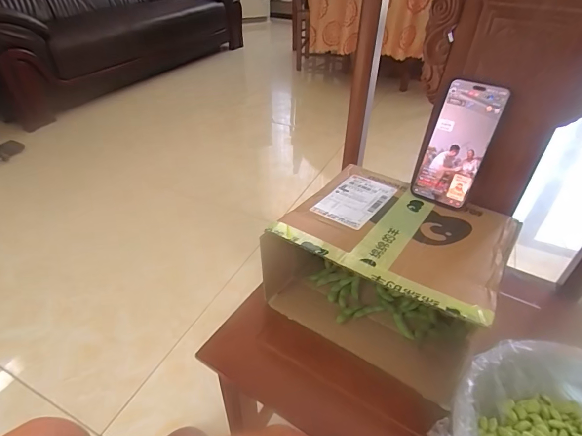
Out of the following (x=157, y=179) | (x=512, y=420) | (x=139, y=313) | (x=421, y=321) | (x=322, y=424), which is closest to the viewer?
(x=512, y=420)

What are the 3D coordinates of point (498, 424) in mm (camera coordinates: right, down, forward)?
(208, 208, 359)

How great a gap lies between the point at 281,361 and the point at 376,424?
133 mm

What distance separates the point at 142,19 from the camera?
244.2 centimetres

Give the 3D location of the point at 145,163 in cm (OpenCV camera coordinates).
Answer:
(-79.4, -30.0, 194.7)

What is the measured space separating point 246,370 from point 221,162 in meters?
1.674

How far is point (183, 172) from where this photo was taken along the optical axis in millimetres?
1981

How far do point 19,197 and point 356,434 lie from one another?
162.0cm

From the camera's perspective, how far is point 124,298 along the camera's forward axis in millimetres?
1037

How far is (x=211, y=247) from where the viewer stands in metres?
1.178

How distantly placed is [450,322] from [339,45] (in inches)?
76.27

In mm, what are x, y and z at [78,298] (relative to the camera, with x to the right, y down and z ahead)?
(-615, 233, 1033)

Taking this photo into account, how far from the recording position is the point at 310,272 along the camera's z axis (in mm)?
518

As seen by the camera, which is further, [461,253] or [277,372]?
[277,372]

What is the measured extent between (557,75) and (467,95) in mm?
92

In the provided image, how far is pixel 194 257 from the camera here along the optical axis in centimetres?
115.4

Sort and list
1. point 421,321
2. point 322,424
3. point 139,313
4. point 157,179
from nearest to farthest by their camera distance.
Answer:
point 322,424, point 421,321, point 139,313, point 157,179

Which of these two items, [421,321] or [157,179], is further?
[157,179]

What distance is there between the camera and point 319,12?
2038 millimetres

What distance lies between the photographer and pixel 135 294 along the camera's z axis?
1048 mm

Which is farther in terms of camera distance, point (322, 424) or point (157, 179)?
point (157, 179)

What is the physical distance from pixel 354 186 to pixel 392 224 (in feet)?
0.339

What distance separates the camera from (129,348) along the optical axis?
930 millimetres
